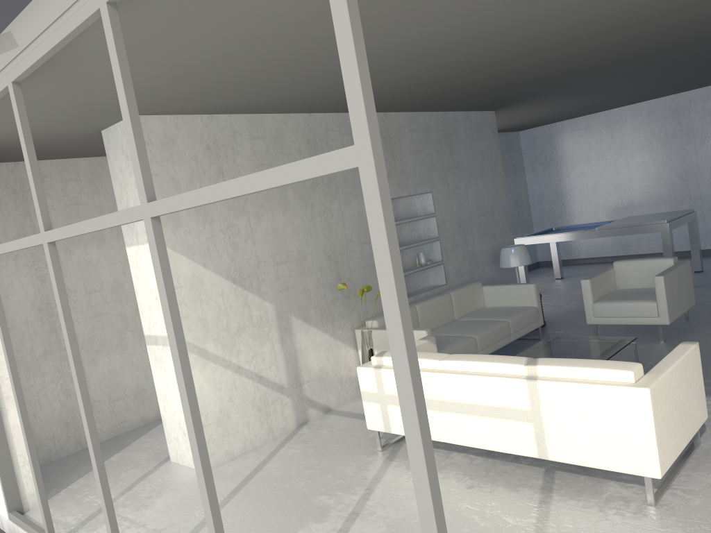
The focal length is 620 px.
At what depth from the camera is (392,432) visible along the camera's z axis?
13.1ft

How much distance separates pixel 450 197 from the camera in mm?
6631

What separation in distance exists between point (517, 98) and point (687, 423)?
4.38 meters

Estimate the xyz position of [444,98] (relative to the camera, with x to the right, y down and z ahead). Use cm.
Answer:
(82, -156, 571)

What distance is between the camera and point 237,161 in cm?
468

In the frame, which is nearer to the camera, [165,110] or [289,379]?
[165,110]

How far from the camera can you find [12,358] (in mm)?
3482

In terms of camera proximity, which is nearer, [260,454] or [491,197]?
[260,454]

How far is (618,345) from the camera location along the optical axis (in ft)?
16.2

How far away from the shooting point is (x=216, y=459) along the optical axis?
14.4 ft

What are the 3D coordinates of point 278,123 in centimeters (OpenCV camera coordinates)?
(-62, -116, 500)

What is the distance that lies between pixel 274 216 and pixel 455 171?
2592 mm

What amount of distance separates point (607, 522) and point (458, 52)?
9.26 feet

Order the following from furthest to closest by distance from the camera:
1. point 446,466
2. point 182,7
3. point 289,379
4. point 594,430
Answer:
point 289,379
point 446,466
point 594,430
point 182,7

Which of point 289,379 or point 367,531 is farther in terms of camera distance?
point 289,379

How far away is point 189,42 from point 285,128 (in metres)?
2.26

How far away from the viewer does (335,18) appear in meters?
1.35

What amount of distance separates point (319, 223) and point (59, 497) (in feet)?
9.26

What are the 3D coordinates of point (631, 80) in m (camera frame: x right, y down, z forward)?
(3.04, -2.05, 6.77)

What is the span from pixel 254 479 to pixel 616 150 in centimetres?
837

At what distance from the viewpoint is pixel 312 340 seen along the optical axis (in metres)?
5.11

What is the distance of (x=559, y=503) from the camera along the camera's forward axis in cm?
309

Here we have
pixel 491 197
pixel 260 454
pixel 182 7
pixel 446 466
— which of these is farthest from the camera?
pixel 491 197
